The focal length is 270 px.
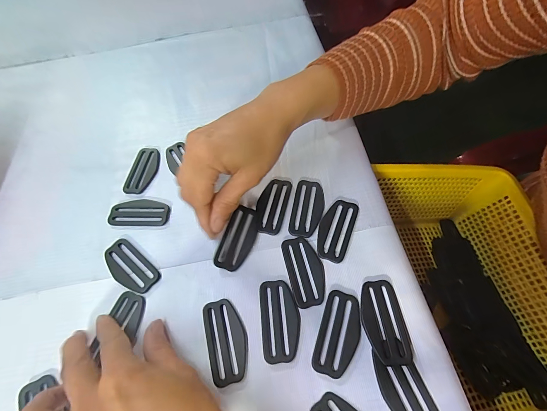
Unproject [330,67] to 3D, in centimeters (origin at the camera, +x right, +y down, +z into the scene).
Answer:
(4.8, -11.5, 23.0)

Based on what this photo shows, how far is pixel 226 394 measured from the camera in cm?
19.4

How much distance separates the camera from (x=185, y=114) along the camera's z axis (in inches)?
13.43

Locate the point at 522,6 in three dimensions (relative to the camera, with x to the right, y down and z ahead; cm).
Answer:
(18.8, -15.0, 20.7)

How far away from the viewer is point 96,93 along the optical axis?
0.37 meters

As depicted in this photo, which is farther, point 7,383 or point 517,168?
point 517,168

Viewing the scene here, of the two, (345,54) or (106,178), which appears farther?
(106,178)

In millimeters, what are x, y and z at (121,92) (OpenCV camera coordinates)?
(-201, -149, 364)

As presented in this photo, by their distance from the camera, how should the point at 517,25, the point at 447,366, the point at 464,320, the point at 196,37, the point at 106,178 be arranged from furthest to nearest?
the point at 196,37
the point at 464,320
the point at 106,178
the point at 517,25
the point at 447,366

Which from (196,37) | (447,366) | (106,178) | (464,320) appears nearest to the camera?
(447,366)

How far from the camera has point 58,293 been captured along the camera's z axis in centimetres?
24.1

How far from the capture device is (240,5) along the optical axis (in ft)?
1.97

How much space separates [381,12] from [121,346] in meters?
1.28

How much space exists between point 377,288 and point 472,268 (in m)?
0.27

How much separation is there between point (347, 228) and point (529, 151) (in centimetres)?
40.8

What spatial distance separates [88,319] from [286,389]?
17.2 centimetres

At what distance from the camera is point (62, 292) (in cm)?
24.1

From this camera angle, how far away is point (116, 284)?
23.9 centimetres

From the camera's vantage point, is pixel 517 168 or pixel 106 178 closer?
pixel 106 178

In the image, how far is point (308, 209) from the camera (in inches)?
10.33

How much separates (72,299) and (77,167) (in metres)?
0.15

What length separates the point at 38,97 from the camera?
0.38 metres

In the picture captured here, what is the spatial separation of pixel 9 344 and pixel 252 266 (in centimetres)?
20.6
